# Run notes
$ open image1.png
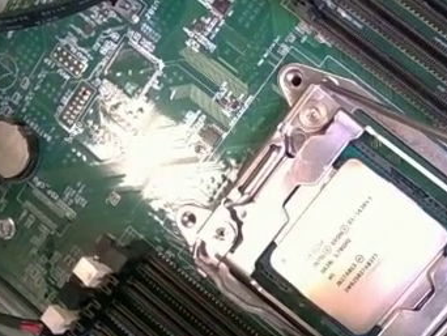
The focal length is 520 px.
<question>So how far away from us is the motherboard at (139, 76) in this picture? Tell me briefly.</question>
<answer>Estimated at 176 mm.</answer>
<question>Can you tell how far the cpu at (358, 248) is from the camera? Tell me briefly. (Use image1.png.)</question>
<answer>About 149 mm from the camera.</answer>
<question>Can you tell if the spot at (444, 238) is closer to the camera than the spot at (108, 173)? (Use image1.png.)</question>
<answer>Yes.</answer>
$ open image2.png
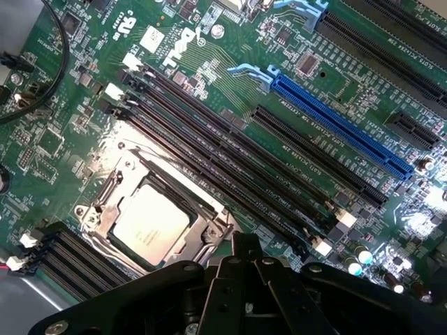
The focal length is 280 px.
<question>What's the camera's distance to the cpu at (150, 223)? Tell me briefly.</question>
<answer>It's roughly 174 mm from the lens.</answer>
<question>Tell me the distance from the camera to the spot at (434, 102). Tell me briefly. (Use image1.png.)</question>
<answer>Depth: 148 mm.</answer>
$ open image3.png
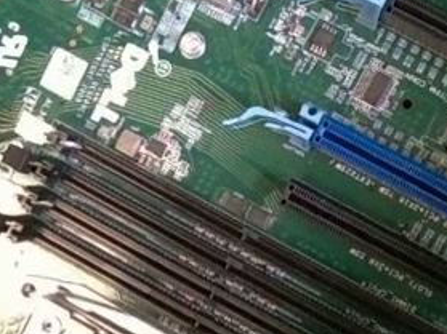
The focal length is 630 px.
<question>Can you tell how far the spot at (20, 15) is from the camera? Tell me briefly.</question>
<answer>Its depth is about 205 mm.</answer>
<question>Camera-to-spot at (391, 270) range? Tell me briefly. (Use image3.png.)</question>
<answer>Approximately 186 mm.</answer>
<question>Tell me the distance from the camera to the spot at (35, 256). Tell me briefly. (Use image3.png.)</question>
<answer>The camera is 202 mm from the spot at (35, 256).</answer>
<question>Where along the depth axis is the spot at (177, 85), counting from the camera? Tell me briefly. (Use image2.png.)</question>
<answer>About 170 mm.</answer>
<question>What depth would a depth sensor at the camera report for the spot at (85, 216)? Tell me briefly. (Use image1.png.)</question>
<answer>181 mm.</answer>
